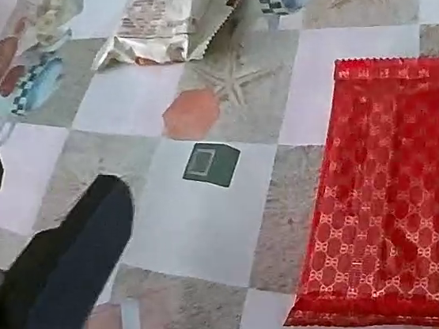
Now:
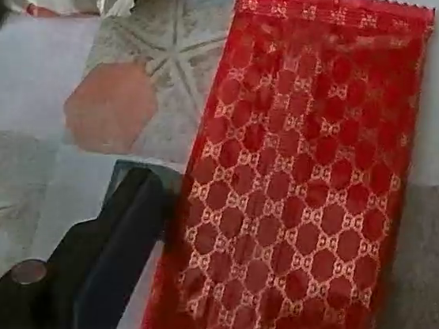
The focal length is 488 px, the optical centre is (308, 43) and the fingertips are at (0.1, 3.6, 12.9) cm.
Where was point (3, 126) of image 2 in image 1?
[121, 131]
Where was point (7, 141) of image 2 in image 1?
[124, 139]
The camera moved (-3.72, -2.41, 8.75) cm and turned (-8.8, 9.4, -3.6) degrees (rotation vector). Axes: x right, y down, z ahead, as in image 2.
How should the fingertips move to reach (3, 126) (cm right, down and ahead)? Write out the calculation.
Same point in image 1: (121, 131)
Lens distortion: noticeable, but triangulation still works here
Without the rotation = (121, 131) rotated by (8.8, -9.4, 3.6) degrees = (22, 44)
Parallax in y = 44 - 126 = -82 px
Pixels from centre = 44 - 43 = 1 px
Depth = (focal length * move down - pixels from centre * move ahead) / parallax = (488 * (-2.41) - 1 * 8.75) / (-82) = (-1176.08 - 8.75) / (-82) = -1184.83 / (-82) = 14.4 cm
Right of the camera: about -10.6 cm
Down from the camera: about 2.9 cm
Offset = (right, down, depth) - fingertips = (-10.6, 2.9, 14.4) - (0.1, 3.6, 12.9) = (-10.7, -0.7, 1.5) cm
If I closed now, would that point be between the fingertips? no
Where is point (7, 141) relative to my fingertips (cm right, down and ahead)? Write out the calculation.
Same point in image 1: (124, 139)
Lens distortion: noticeable, but triangulation still works here
Without the rotation = (124, 139) rotated by (8.8, -9.4, 3.6) degrees = (26, 52)
Parallax in y = 52 - 141 = -89 px
Pixels from centre = 52 - 43 = 9 px
Depth = (focal length * move down - pixels from centre * move ahead) / parallax = (488 * (-2.41) - 9 * 8.75) / (-89) = (-1176.08 - 78.75) / (-89) = -1254.83 / (-89) = 14.1 cm
Right of the camera: about -10.2 cm
Down from the camera: about 3.4 cm
Offset = (right, down, depth) - fingertips = (-10.2, 3.4, 14.1) - (0.1, 3.6, 12.9) = (-10.3, -0.2, 1.2) cm
If I closed now, would that point be between the fingertips? no
